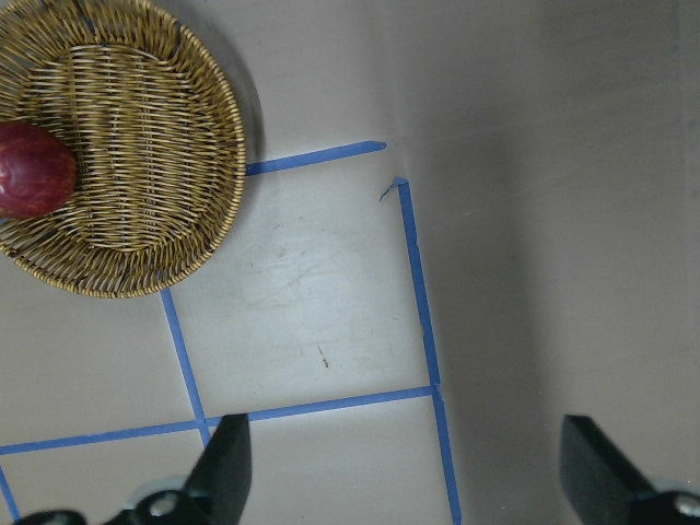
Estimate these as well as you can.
What depth would a depth sensor at the camera report for pixel (x=609, y=417) (inches)? Leave out the unit.
19.2

what is distance of pixel (x=634, y=126) to the camera
In inches, please. Leave out the unit.
16.7

Need to know the nearer one: pixel (x=286, y=223) or pixel (x=83, y=471).
pixel (x=286, y=223)

Estimate how far from the lens pixel (x=400, y=242) is. In inches, please. Leave out the unit.
17.9

Where along the depth axis is pixel (x=375, y=385), counting from the camera (inches)? Leave out the unit.
19.2

Looking at this photo, what's the depth of pixel (x=381, y=436) (inches)? Leave out the unit.
19.7

